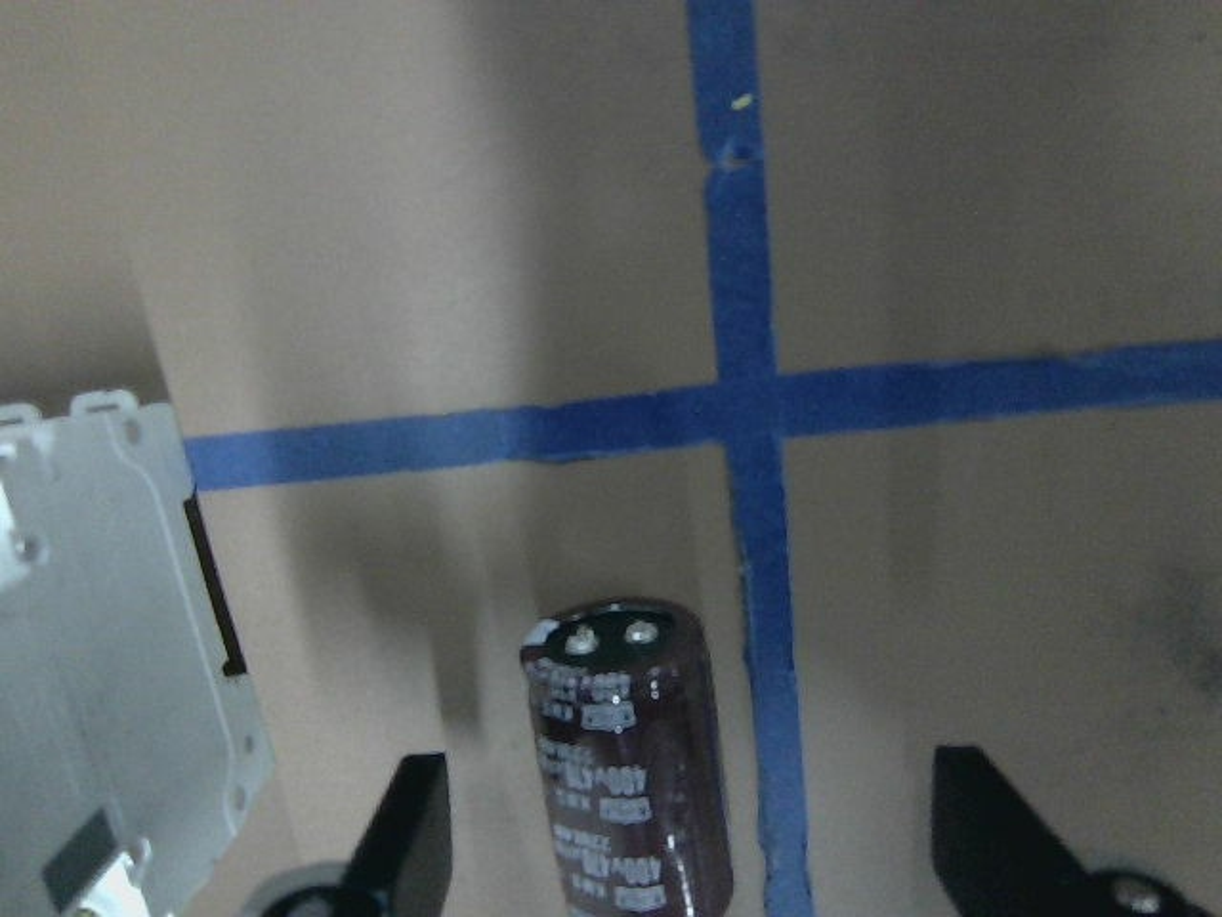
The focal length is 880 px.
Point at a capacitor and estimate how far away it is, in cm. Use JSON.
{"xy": [629, 767], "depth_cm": 13.7}
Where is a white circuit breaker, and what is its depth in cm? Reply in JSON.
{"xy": [105, 652], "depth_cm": 13.0}
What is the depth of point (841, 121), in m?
0.137
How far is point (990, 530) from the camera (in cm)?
15.3
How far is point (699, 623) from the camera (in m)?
0.157
